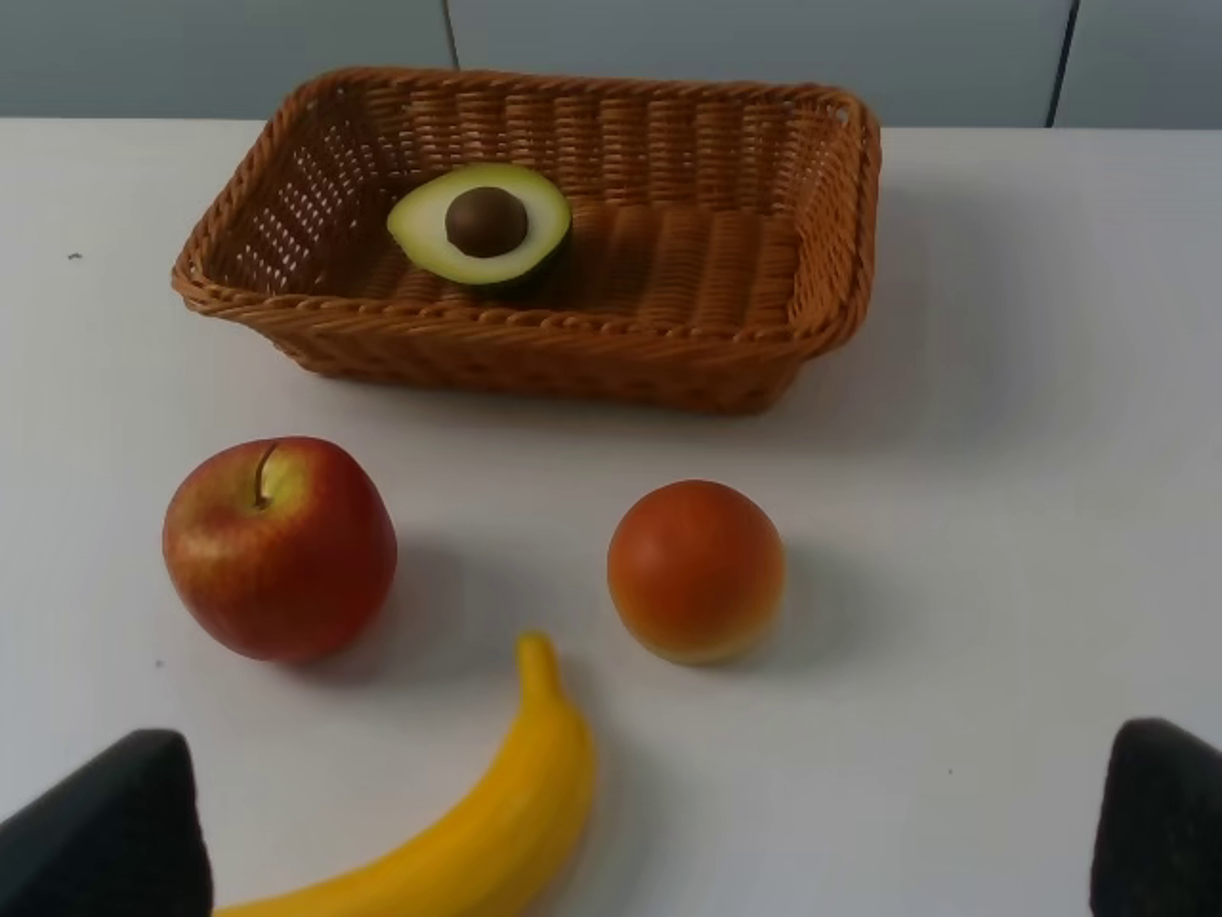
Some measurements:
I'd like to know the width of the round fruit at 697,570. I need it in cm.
Looks like 6.4 centimeters.
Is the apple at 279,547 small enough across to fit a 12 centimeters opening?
yes
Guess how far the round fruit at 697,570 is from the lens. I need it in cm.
Close to 40.3 centimeters.
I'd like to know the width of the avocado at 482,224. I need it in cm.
Maybe 8.2 centimeters.
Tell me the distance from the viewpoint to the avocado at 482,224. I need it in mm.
549 millimeters from the camera.
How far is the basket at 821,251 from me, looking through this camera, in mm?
I'd say 546 millimeters.
